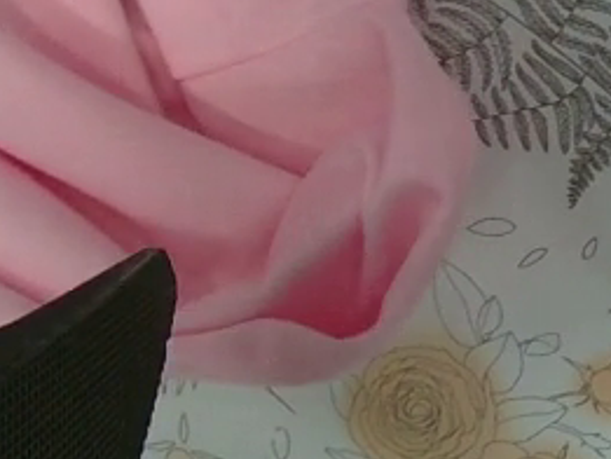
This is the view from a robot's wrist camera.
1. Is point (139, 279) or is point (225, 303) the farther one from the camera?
point (225, 303)
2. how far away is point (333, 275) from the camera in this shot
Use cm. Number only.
18.5
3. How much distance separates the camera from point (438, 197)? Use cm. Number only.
17.3
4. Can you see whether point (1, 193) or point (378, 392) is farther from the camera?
point (378, 392)
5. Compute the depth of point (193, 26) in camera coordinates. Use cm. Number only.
21.2
